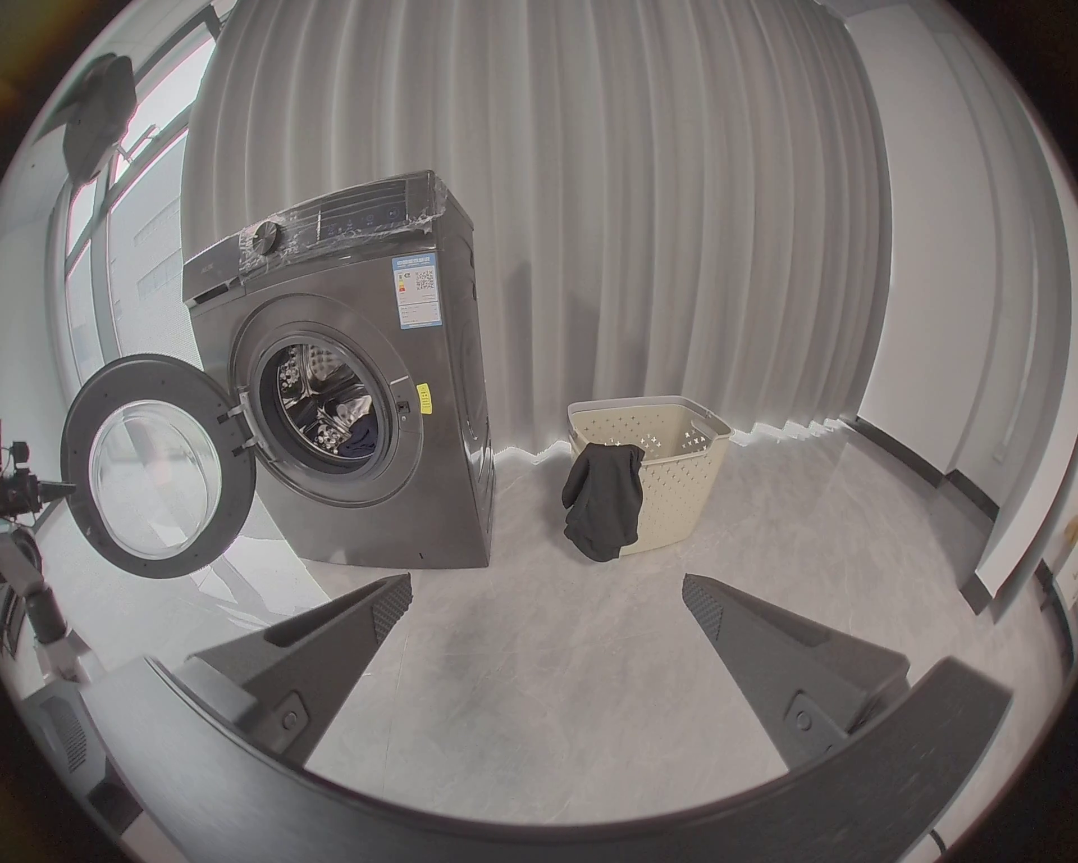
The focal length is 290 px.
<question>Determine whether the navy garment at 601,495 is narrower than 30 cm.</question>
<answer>Yes</answer>
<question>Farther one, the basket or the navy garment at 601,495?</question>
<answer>The basket is farther.</answer>
